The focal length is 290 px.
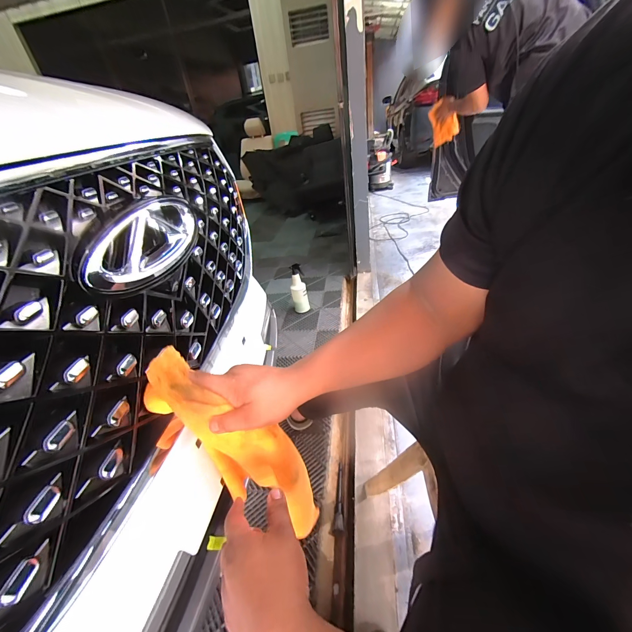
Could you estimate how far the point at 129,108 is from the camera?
22.31 inches

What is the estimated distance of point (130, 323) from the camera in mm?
324

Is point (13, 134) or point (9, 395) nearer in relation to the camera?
point (9, 395)

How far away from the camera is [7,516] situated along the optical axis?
0.240m

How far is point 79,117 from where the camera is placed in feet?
1.624

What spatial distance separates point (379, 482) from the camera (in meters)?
0.761

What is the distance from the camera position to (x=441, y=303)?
35.0 cm

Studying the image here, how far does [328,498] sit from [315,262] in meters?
1.747

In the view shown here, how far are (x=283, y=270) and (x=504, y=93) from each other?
1.625 meters

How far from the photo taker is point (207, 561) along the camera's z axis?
48.5 centimetres

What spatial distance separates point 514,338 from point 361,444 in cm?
83.9

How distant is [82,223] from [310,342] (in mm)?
1186

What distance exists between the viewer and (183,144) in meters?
0.499

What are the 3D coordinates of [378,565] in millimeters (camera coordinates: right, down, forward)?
(154, 613, 710)

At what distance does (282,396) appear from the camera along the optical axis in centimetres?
35.9

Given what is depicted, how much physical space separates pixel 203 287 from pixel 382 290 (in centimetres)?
145.5

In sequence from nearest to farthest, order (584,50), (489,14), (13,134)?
(584,50) → (13,134) → (489,14)

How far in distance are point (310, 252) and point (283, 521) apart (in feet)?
7.927

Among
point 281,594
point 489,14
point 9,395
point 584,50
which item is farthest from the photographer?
point 489,14

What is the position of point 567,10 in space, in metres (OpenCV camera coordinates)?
(1.055, -1.280, 1.213)

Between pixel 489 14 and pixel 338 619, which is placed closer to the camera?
pixel 338 619

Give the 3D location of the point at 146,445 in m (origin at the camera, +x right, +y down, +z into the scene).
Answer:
(-0.221, 0.169, 0.378)

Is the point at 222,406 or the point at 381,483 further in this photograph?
the point at 381,483
